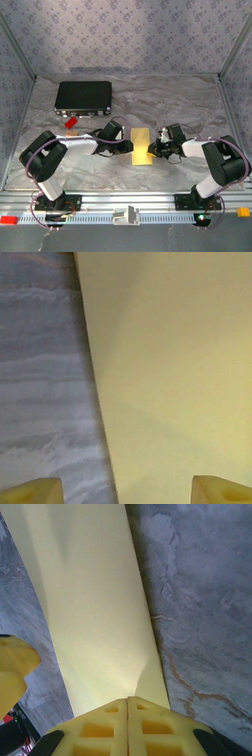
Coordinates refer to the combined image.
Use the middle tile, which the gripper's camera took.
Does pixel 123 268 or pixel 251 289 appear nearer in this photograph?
pixel 123 268

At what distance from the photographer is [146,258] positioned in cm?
10.6

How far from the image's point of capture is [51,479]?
8.9 centimetres

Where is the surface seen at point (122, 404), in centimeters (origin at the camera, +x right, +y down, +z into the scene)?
(-0.1, 0.7, 11.3)

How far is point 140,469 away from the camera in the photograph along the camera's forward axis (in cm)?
12.2

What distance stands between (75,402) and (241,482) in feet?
0.29

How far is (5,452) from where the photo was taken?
9.4 centimetres

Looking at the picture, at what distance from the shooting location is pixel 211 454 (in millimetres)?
143

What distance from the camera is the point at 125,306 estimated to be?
0.11 metres

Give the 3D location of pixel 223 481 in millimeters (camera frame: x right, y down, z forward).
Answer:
(22, 23, 88)

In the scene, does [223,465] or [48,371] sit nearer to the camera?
[48,371]

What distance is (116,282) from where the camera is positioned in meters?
0.10

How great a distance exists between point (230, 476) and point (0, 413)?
0.322 feet

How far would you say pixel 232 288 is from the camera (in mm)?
131

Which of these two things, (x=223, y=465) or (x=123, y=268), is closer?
(x=123, y=268)

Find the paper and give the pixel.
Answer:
(184,301)

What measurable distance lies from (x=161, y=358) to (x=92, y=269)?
36mm
